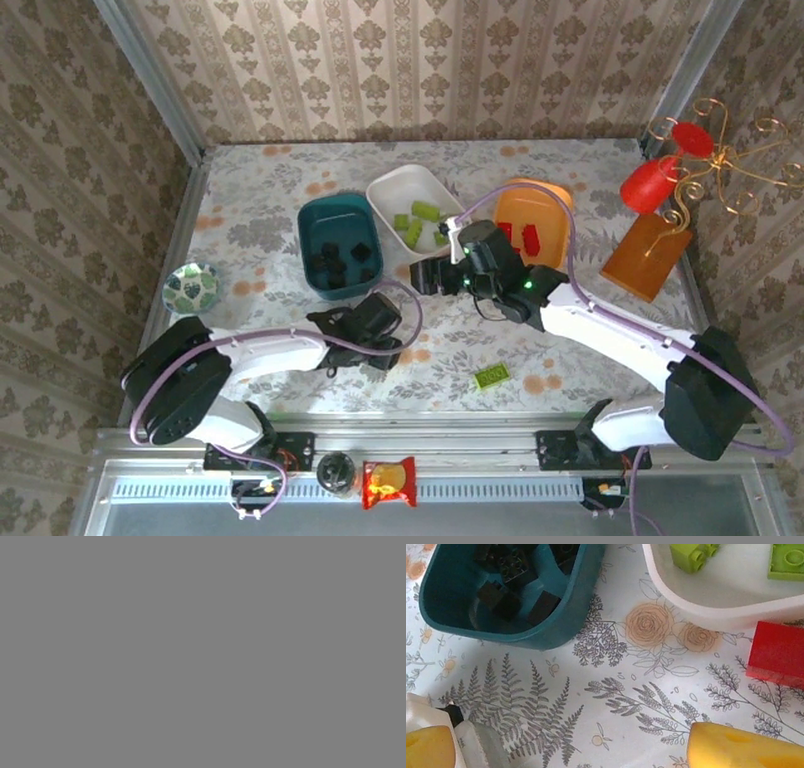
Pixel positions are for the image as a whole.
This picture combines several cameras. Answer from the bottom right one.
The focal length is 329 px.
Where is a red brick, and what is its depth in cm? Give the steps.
Location: (790, 653)
Endpoints: (785, 684), (798, 627)
Size in the image = √((798 - 785)² + (684 - 627)²) = 58 px
True size ≈ 3.9 cm
Distance from the camera = focal length × true size / size in the image = 329 × 3.9 / 58 = 22.1 cm
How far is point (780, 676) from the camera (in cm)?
20.6
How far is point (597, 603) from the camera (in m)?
0.306
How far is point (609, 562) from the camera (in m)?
0.317
